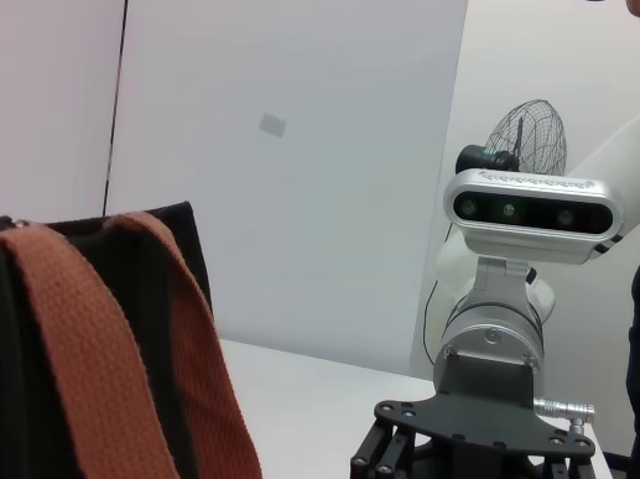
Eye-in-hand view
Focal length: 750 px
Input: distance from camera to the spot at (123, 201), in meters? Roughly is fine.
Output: ~0.91 m
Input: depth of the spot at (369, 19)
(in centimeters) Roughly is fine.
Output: ~84 cm
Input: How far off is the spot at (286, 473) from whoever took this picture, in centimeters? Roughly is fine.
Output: ~60 cm
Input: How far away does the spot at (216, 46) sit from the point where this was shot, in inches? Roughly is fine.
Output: ~34 in
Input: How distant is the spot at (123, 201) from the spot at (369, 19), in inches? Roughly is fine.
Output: ~14 in
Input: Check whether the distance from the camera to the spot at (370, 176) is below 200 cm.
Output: yes
